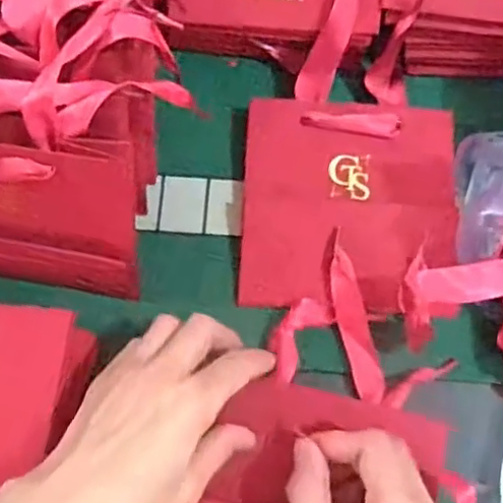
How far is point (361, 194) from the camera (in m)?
0.414
